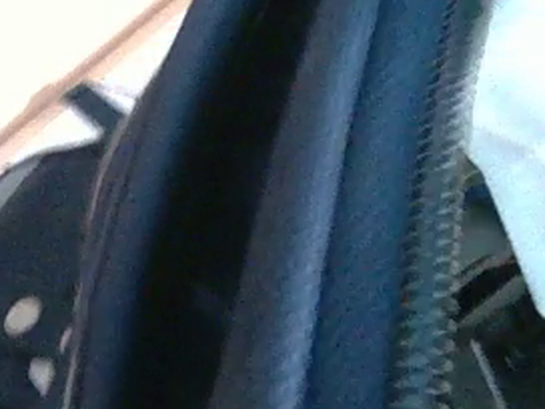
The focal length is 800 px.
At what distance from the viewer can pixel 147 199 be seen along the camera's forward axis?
0.070m

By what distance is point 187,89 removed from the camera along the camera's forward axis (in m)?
0.072

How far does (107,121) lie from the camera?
1.786 ft

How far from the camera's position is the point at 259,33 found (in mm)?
74

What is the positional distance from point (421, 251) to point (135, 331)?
25mm

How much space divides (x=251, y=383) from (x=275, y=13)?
3.6 centimetres

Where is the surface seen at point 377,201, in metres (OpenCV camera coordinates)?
(0.008, 0.000, 0.060)

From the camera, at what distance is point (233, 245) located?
7.1 centimetres

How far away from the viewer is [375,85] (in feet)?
0.210

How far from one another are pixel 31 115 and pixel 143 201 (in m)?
0.530

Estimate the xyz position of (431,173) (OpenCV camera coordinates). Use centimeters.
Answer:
(1.2, -0.2, 6.1)

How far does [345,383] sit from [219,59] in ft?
0.108

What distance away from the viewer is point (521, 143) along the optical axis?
0.172m

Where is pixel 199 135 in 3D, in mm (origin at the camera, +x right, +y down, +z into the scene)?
(-7, -6, 72)

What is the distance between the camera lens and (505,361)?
164 millimetres

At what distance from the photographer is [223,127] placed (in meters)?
0.072
